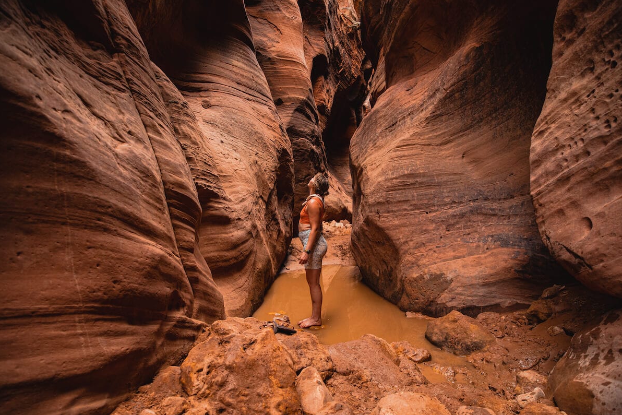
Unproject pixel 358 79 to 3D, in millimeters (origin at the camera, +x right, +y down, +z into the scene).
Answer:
(2579, -6904, 15628)

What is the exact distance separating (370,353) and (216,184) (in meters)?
2.34

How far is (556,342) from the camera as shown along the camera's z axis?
2.15 meters

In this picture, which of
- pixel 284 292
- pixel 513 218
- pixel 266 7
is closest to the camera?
pixel 513 218

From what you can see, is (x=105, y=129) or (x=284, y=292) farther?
(x=284, y=292)

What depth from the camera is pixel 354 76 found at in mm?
14887

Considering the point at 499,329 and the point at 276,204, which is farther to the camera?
the point at 276,204

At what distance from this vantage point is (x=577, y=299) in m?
2.37

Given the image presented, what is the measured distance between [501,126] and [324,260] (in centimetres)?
421

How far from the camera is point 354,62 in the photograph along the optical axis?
15052 mm

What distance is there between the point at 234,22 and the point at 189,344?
6374 mm

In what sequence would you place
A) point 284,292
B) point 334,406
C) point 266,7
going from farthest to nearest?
point 266,7
point 284,292
point 334,406

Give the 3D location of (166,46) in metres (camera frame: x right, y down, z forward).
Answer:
(-2.33, -2.59, 4.67)

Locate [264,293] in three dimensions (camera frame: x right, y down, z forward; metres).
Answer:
(-0.69, 1.27, 4.26)

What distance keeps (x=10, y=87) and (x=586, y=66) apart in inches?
128

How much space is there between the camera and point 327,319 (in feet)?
11.8

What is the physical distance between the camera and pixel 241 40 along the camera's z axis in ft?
20.0

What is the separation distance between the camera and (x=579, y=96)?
6.73 ft

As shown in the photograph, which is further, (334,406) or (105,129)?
(105,129)

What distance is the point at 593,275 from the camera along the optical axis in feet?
5.86

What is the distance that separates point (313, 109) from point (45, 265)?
8682 millimetres

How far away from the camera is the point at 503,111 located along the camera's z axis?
12.0 ft

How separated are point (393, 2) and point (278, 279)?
5463mm
